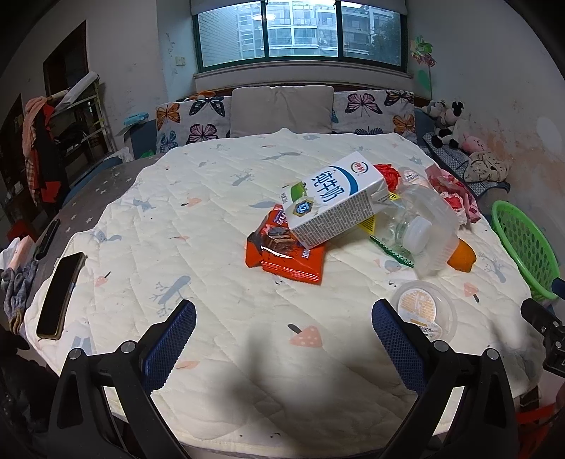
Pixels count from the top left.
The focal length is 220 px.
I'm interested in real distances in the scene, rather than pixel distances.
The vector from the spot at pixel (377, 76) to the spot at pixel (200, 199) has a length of 207 cm.
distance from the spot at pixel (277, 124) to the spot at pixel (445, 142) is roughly 105 cm
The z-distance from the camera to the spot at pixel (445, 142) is 97 cm.
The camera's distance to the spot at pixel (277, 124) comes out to 107 cm.
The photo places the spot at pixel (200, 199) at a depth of 36 cm.
